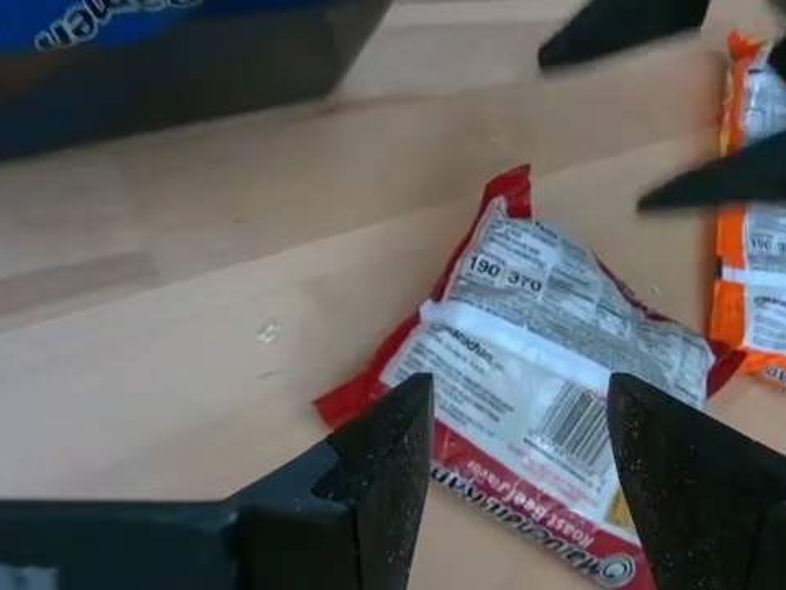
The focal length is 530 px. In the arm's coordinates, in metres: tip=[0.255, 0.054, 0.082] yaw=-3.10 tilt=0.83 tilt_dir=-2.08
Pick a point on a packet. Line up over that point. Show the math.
Packet: pixel (531, 361)
Where the gripper would land: (371, 429)
Gap right in the image ≈ 0.046 m
Gap up in the image ≈ 0.023 m
Image right, in the arm's axes = (cos(yaw), sin(yaw)) = (cos(-3.10), sin(-3.10)) = (-0.999, -0.042)
Image up, in the arm's axes = (-sin(yaw), cos(yaw)) = (0.042, -0.999)
Move = gap right × image right + gap up × image up = 0.046 × (-0.999, -0.042) + 0.023 × (0.042, -0.999) = (-0.045, -0.025) m
Target = tip + move = (0.255, 0.054) + (-0.045, -0.025) = (0.210, 0.029) m
Distance to move = √((-0.045)² + (-0.025)²) = 0.051 m
Lined up to begin with (within 0.02 m)? 0.051 ≥ 0.02, so no
